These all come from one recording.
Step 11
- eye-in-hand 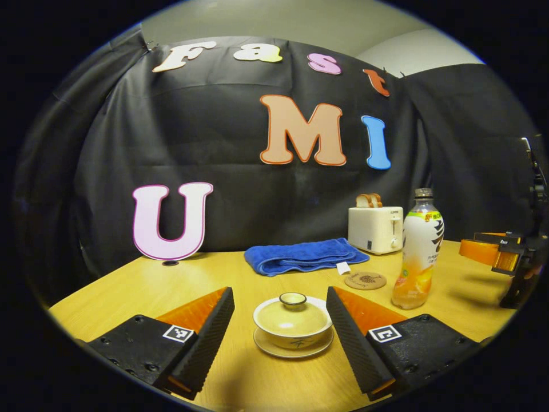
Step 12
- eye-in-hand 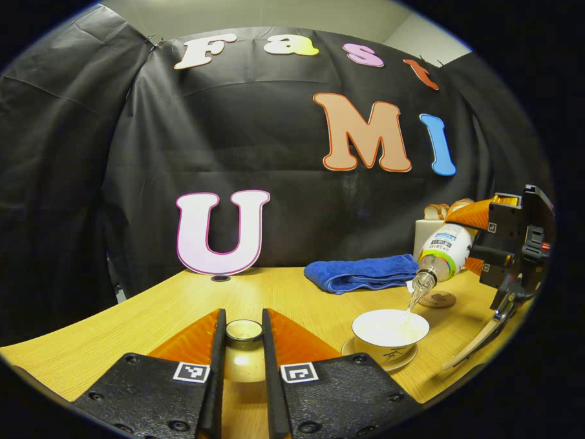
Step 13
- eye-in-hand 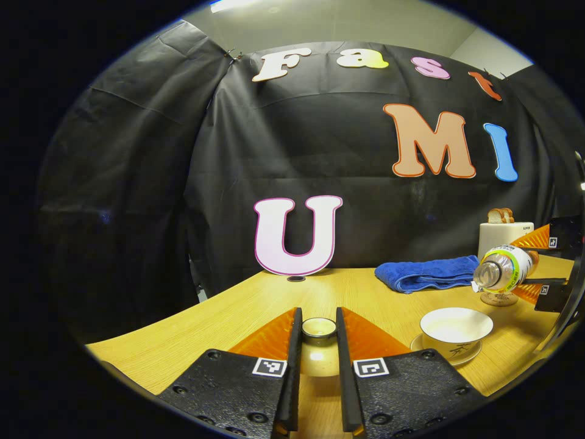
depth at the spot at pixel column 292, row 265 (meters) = 0.596
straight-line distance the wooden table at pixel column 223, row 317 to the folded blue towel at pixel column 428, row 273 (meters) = 0.461
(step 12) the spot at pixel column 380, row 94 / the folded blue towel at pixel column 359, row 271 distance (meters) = 0.714
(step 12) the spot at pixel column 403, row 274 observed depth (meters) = 0.457
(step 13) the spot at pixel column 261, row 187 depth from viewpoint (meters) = 0.693
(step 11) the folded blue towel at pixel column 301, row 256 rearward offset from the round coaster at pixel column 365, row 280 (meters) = 0.147
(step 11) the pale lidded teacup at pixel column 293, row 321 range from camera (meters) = 0.137
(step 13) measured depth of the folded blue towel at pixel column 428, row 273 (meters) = 0.376
